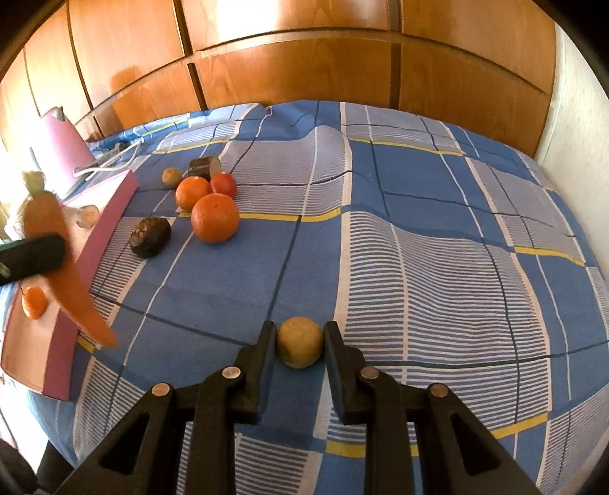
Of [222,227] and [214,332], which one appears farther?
[222,227]

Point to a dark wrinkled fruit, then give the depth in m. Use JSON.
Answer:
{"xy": [150, 237], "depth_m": 0.170}

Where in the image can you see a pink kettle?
(63, 147)

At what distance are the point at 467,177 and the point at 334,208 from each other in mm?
184

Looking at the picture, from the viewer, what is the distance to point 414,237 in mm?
166

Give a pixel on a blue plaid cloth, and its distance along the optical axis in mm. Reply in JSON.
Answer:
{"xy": [438, 236], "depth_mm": 165}

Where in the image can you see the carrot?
[71,289]

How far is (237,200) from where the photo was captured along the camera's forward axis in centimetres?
21.4

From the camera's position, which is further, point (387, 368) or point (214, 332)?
point (214, 332)

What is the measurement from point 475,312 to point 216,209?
0.647ft

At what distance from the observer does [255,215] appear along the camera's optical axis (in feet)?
0.649

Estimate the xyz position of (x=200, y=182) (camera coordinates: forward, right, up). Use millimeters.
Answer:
(199, -95, 79)

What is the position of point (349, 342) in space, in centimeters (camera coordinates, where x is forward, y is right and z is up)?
(11.9, 2.7, -4.1)

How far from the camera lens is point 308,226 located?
0.594 ft

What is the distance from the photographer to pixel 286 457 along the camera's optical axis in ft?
0.286

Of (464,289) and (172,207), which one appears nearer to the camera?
(464,289)

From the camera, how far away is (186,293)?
15.3 centimetres

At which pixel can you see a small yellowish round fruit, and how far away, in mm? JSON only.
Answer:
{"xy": [299, 347], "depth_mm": 109}

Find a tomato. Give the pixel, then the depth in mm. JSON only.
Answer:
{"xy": [225, 185], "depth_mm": 201}

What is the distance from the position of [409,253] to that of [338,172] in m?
0.100

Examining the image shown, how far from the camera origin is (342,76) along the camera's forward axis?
313mm

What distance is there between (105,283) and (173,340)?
0.112m

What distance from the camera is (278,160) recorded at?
0.251 meters
